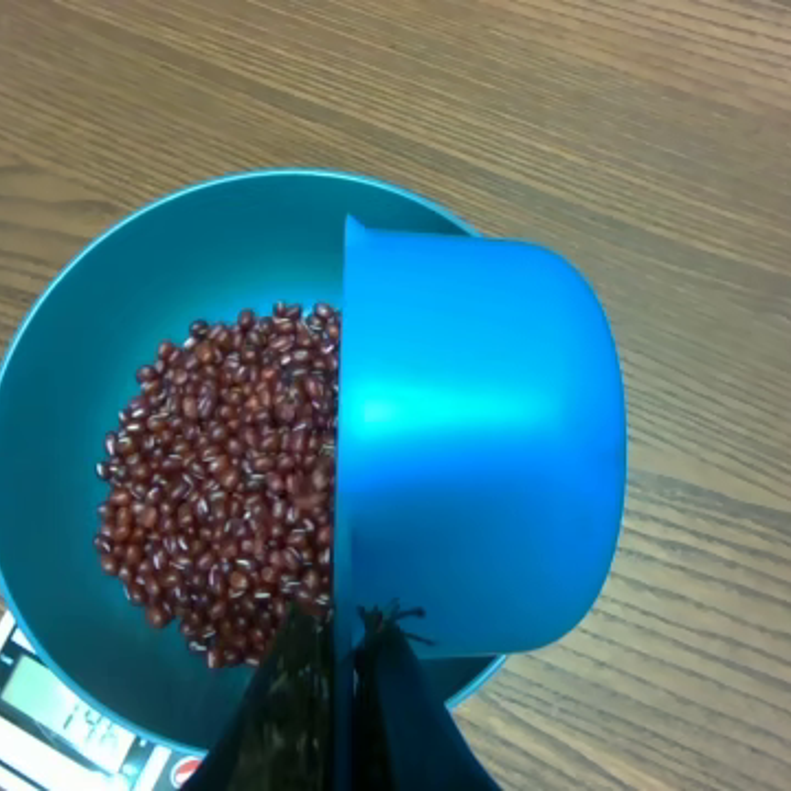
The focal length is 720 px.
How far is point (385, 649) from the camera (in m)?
0.080
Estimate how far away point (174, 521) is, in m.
0.233
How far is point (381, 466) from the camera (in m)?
0.101
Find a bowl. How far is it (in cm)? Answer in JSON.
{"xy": [229, 249], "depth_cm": 24.1}
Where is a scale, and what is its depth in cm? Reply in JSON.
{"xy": [29, 737], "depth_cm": 25.4}
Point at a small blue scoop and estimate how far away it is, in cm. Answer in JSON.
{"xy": [480, 464], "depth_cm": 10.3}
